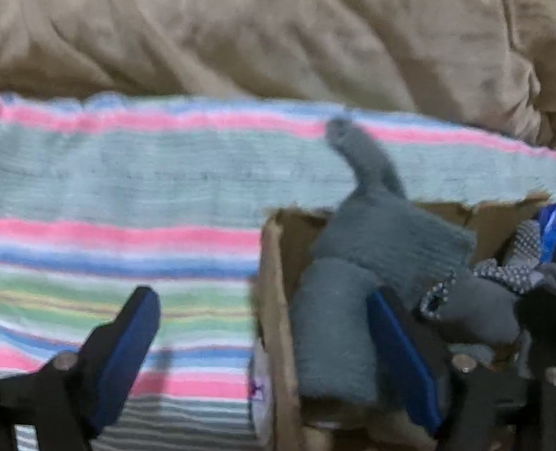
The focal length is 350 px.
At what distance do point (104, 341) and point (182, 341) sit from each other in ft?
0.289

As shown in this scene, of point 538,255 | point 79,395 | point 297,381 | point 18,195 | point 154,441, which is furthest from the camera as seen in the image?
point 18,195

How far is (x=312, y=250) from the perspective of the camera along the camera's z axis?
0.428 ft

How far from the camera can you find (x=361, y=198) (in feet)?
0.426

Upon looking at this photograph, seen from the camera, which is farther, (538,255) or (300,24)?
(300,24)

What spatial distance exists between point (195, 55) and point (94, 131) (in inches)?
4.13

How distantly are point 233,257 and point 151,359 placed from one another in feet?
0.235

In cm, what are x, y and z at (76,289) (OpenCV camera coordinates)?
(-10.8, 3.6, 16.1)

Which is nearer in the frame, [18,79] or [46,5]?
[46,5]

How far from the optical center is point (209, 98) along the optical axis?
25.3 centimetres

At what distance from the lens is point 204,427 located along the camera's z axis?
133 mm

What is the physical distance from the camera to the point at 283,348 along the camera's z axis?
9.8cm

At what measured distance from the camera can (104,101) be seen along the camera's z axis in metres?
0.207

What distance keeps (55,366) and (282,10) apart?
26.8 centimetres

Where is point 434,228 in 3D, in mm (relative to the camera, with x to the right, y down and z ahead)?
(61, 2, 124)

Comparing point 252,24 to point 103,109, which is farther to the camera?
point 252,24

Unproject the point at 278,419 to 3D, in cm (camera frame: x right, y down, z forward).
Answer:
(0.1, 6.5, 10.1)

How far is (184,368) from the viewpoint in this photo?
6.08 inches

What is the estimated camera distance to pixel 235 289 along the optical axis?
0.184 m

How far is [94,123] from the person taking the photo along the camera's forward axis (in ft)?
0.651

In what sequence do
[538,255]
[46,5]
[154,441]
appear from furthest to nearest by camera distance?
[46,5] → [538,255] → [154,441]

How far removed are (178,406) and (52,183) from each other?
0.147 metres

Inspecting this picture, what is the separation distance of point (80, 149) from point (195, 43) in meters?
0.125
